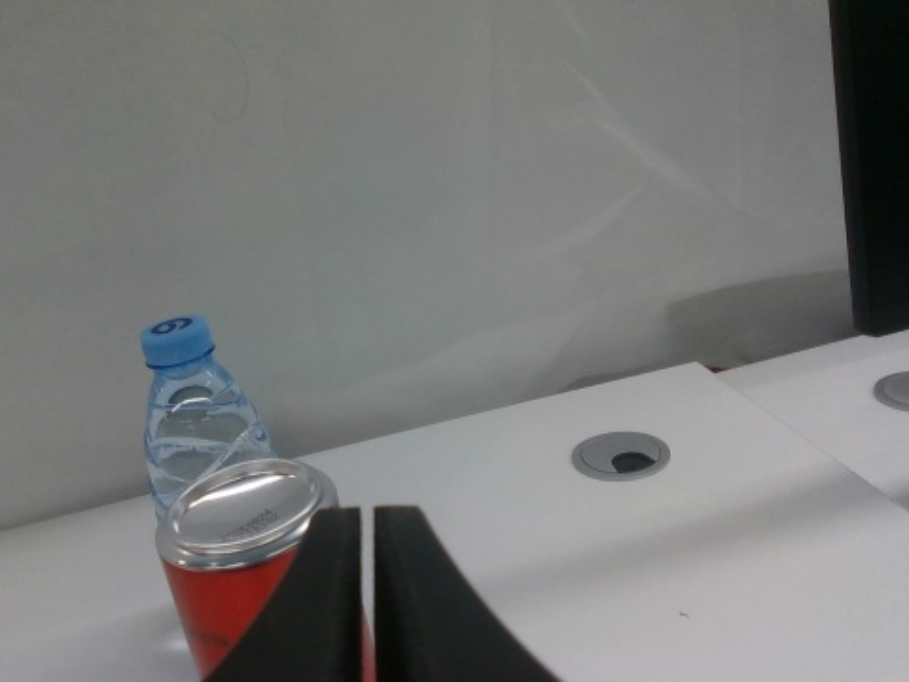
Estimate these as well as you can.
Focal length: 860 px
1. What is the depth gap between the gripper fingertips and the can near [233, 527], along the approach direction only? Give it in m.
approximately 0.150 m
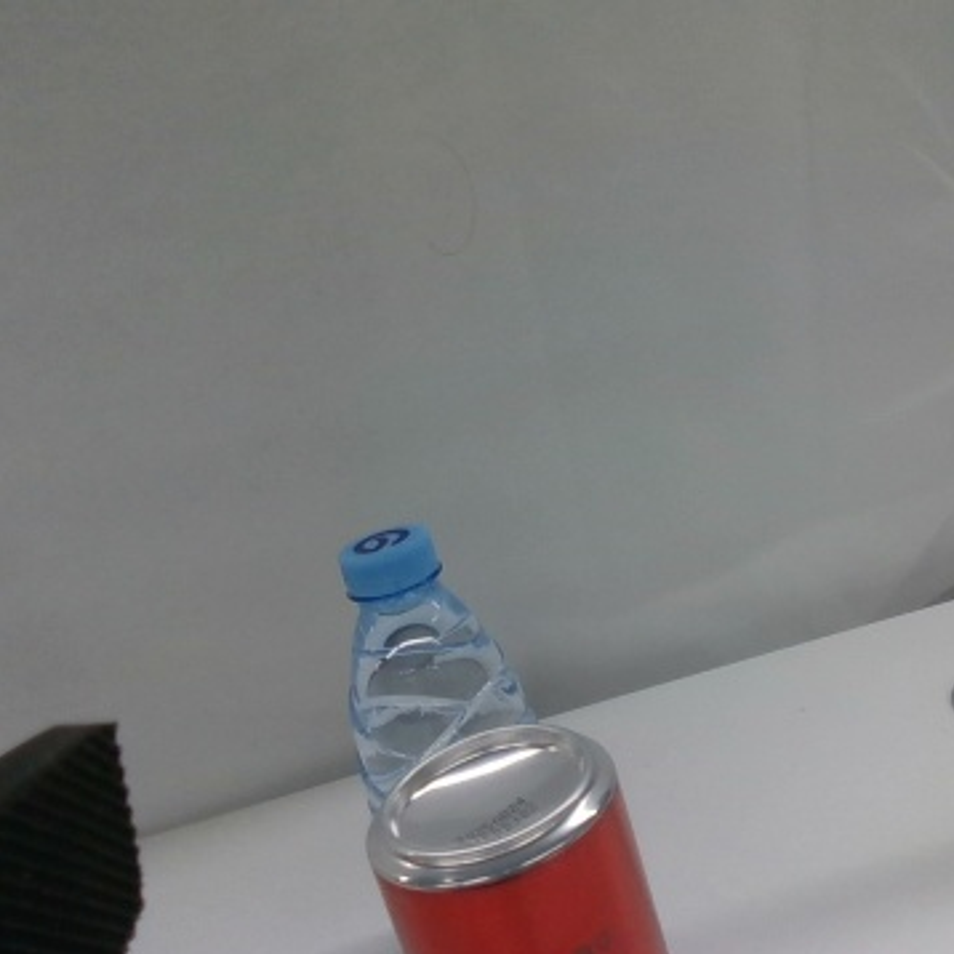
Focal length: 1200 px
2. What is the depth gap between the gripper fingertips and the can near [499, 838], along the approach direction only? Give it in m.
approximately 0.143 m
